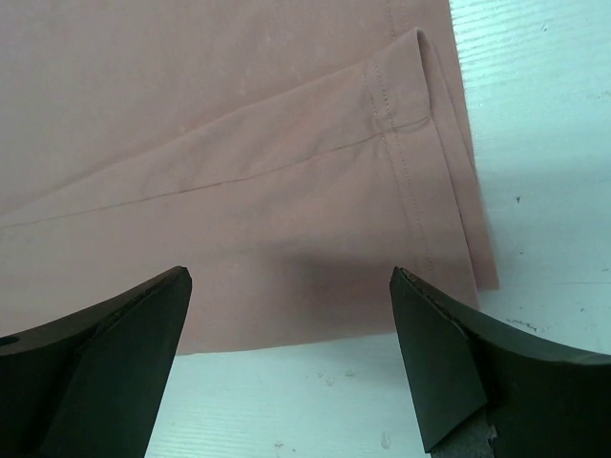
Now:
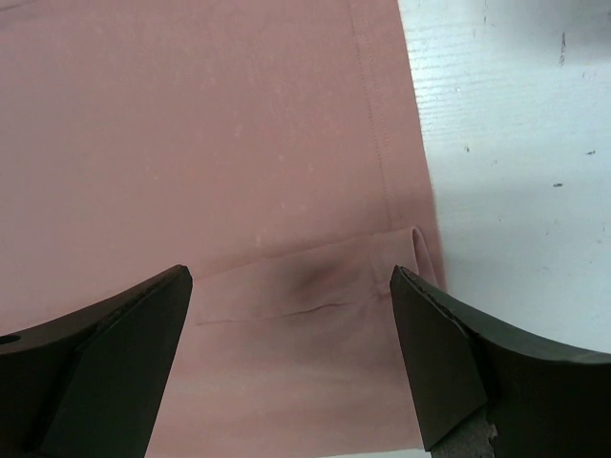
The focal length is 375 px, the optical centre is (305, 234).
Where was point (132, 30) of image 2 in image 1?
out of view
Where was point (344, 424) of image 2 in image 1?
[343, 306]
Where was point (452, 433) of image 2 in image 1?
on the gripper
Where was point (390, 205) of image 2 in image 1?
[396, 20]
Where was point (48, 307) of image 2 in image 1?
[37, 182]
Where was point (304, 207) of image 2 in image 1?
[292, 34]
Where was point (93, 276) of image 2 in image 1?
[75, 143]
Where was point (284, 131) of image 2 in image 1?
out of view
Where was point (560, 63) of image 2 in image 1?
out of view
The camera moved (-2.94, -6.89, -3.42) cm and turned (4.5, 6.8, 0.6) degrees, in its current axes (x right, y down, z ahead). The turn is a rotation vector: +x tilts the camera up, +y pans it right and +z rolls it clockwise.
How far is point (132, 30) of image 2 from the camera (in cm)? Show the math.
Same point in image 1: out of view, so can't triangulate
Depth ≈ 22.0 cm
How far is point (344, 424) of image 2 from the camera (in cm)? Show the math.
Same point in image 1: (343, 306)
Lens distortion: small
With the camera's turn undone = (343, 306) rotated by (-4.5, -6.8, -0.6) degrees = (300, 336)
Parallax in y = 336 − 424 = -88 px
Pixels from centre = 336 − 234 = 102 px
Depth = (focal length × move down − pixels from centre × move ahead) / parallax = (375 × (-6.89) − 102 × (-3.42)) / (-88) = (-2583.75 − (-348.84)) / (-88) = -2234.91 / (-88) = 25.4 cm
